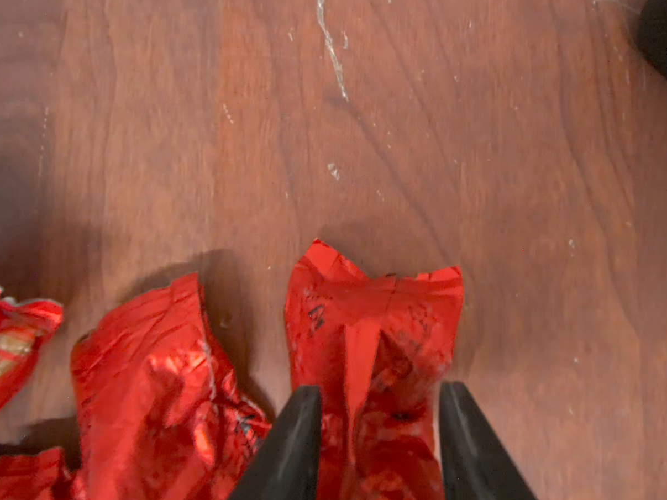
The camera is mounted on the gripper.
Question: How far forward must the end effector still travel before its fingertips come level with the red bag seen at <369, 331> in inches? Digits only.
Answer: 0.2

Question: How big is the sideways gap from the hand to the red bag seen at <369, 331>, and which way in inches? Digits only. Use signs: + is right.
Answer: -0.2

